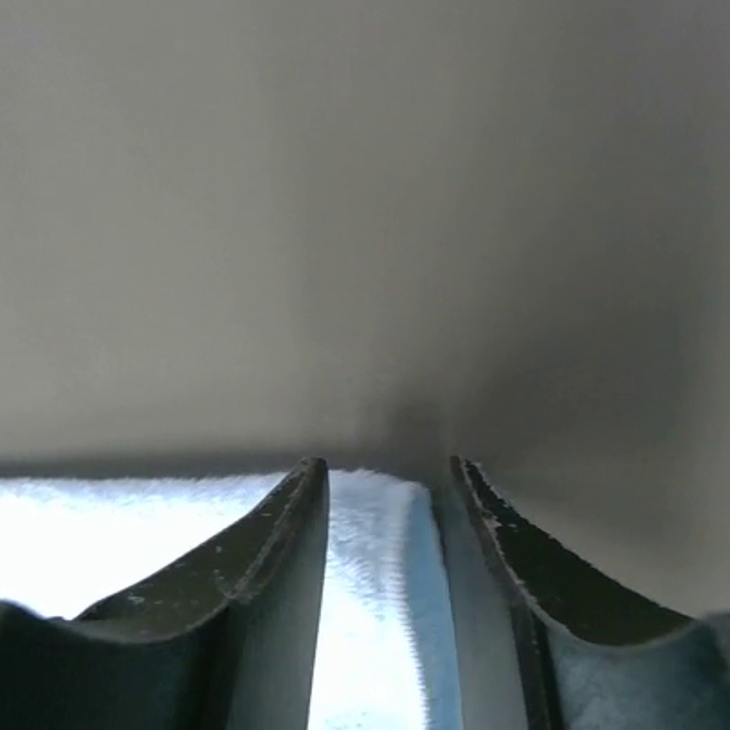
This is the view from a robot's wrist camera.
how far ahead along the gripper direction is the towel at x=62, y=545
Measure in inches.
0.5

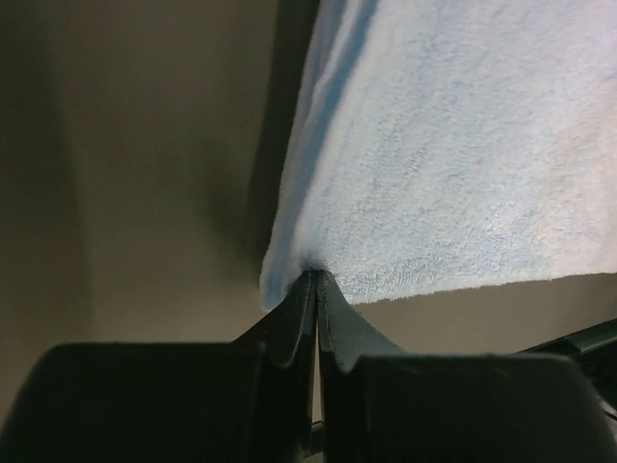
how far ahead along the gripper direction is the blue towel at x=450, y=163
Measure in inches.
1.2

